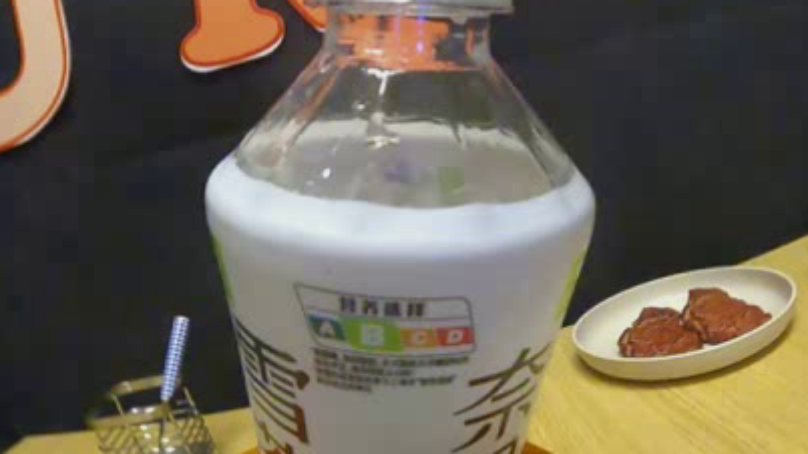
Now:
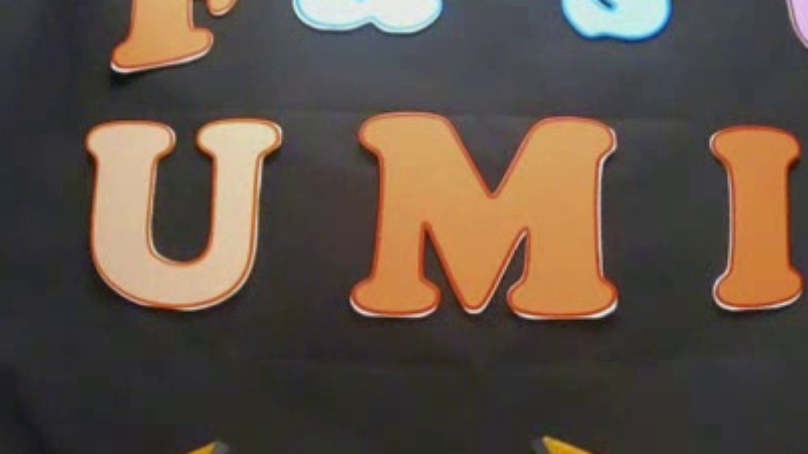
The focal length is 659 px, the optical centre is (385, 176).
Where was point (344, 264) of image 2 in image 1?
[165, 21]
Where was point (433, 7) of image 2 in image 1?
out of view
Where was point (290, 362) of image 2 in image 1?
[145, 160]
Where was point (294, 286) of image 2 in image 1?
[118, 66]
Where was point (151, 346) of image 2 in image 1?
[6, 199]
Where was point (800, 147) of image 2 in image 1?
out of view
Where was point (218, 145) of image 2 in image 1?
out of view
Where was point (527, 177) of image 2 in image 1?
out of view
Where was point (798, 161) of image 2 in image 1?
out of view
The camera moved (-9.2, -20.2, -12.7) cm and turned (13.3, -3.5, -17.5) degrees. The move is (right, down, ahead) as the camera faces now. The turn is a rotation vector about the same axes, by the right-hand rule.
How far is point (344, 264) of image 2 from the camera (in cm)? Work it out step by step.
Same point in image 1: (165, 21)
Lens distortion: too large to triangulate
Estimated depth ≈ 78.6 cm
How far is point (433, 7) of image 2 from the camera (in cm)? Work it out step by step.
Same point in image 1: out of view, so can't triangulate
Estimated depth ≈ 91.6 cm
